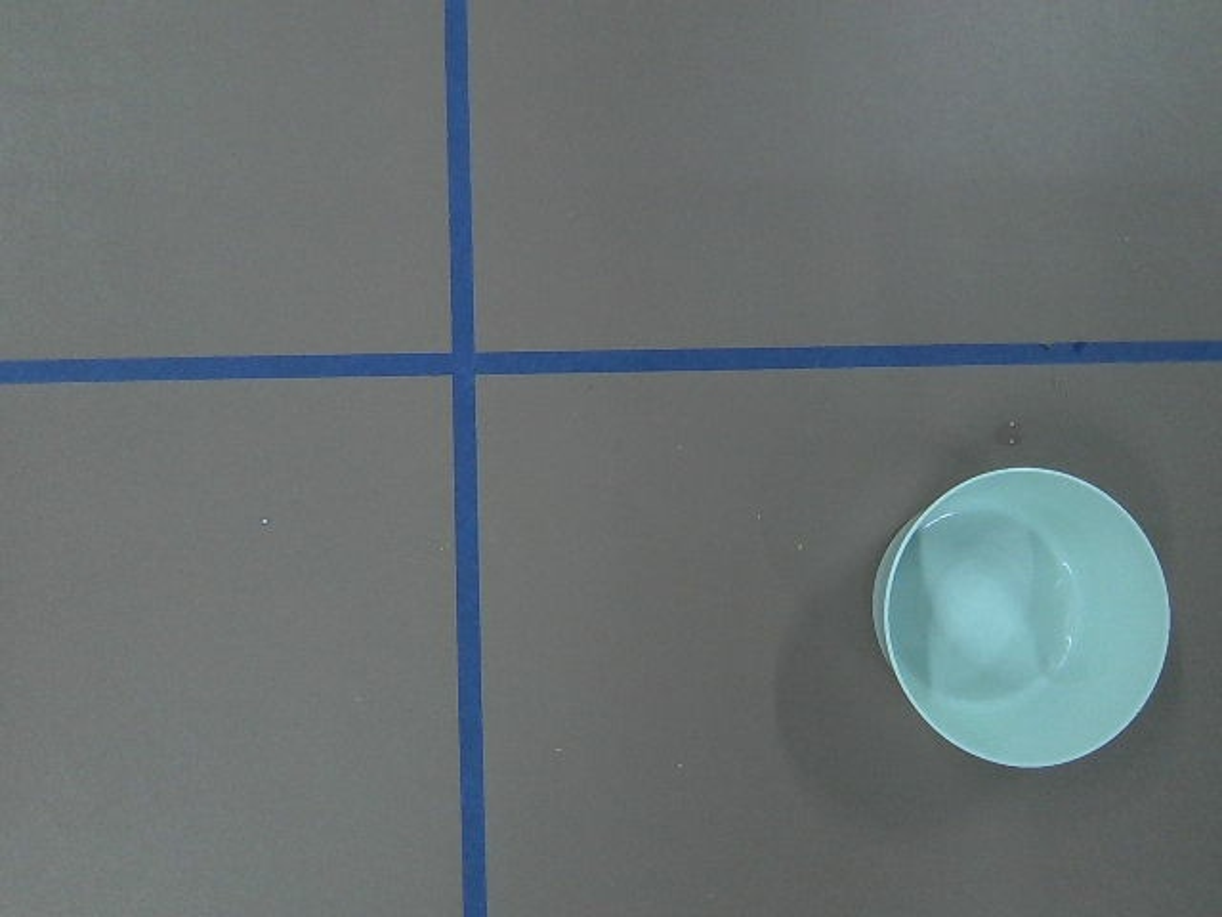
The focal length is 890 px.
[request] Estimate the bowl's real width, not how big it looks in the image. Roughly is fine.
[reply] 5 in
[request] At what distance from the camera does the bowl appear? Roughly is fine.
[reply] 16 in
